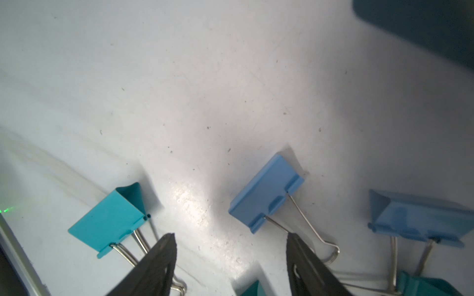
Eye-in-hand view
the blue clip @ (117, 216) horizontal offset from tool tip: 8.5 cm left.
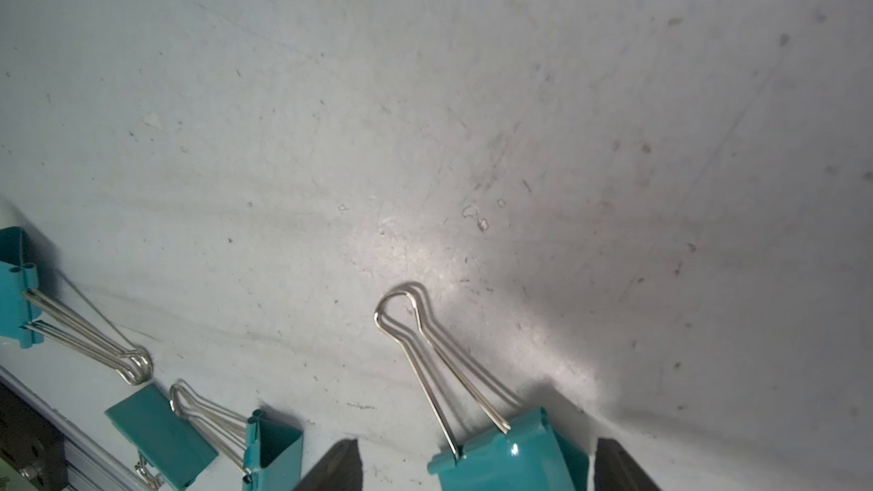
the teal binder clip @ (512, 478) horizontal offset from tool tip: 1.0 cm right.
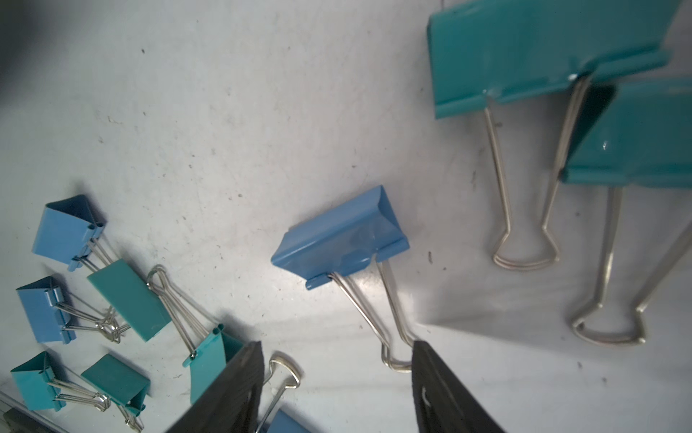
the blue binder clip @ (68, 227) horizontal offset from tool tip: 16.9 cm left.
